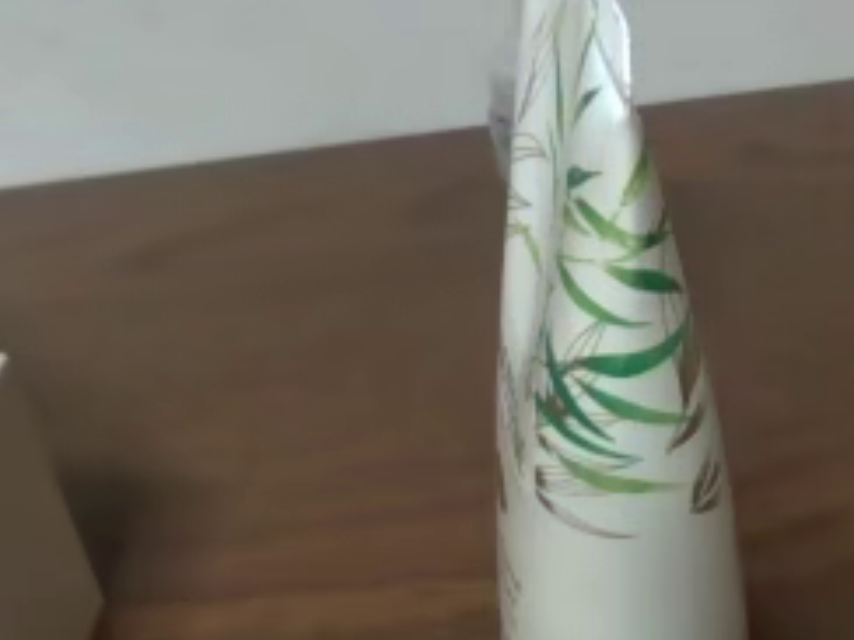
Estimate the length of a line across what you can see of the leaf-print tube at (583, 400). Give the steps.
Physical size ≈ 3.2 cm
Endpoints: (500, 406), (710, 391)
Apparent size = √((710 - 500)² + (406 - 391)²) = 211 px
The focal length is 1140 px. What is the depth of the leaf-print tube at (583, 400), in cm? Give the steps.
Distance from the camera = focal length · physical size / apparent size = 1140 · 3.2 / 211 = 17.3 cm
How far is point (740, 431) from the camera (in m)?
0.377
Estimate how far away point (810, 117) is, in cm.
58.4
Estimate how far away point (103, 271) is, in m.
0.517
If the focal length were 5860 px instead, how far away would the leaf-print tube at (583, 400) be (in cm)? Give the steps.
Distance from the camera = focal length · physical size / apparent size = 5860 · 3.2 / 211 = 88.9 cm
